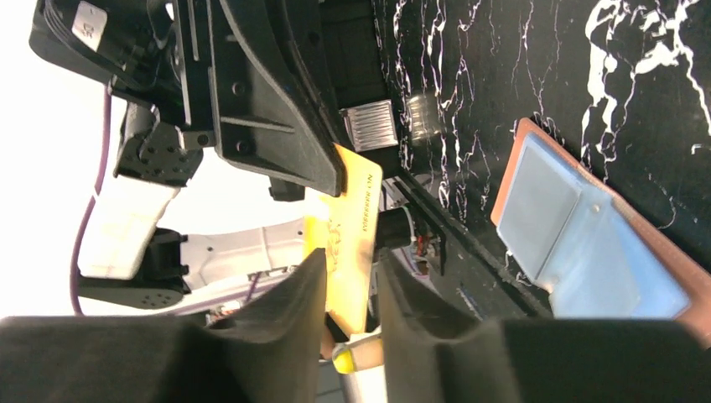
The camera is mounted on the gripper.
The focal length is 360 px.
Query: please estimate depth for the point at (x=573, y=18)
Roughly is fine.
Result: 20 centimetres.
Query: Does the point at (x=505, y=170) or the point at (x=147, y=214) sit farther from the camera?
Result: The point at (x=147, y=214).
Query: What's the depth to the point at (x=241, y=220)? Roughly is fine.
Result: 82 centimetres.
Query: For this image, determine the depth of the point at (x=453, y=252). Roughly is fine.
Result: 46 centimetres.
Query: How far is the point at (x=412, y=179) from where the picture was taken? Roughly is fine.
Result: 55 centimetres.
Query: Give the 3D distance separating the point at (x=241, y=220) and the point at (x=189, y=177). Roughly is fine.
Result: 52 centimetres.
